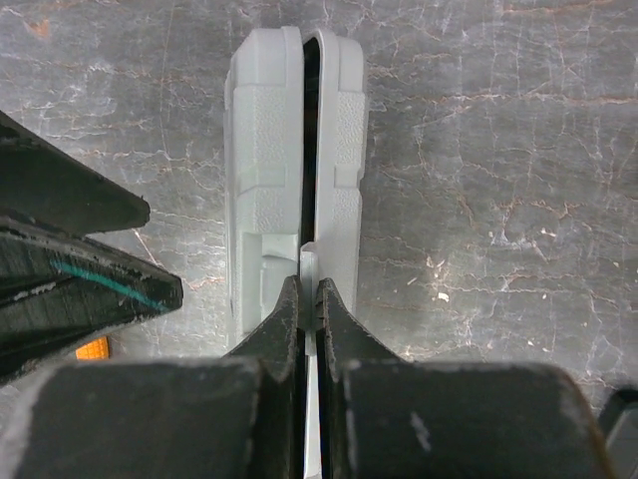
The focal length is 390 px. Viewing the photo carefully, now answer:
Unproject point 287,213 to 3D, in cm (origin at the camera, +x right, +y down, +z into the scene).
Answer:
(-1.1, -1.1, 15.0)

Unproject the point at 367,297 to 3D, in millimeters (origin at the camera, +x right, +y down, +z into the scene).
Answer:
(35, 40, 274)

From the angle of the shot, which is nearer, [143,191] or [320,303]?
[320,303]

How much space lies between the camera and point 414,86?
24.5 centimetres

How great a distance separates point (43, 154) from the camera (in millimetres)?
166

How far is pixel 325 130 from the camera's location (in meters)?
0.150

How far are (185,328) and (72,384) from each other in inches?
11.47

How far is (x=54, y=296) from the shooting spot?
11.4cm

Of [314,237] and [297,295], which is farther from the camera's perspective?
[314,237]

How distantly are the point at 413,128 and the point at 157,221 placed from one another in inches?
7.78

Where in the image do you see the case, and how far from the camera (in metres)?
(261,170), 0.145 metres

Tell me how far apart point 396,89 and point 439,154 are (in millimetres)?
49

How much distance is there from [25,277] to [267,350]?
0.076 metres

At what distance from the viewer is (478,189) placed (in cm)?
24.8

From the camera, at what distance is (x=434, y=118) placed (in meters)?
0.246

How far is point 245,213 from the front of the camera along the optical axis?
0.149 meters

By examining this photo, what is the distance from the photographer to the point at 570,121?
0.761 feet

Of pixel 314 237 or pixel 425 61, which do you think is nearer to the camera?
pixel 314 237
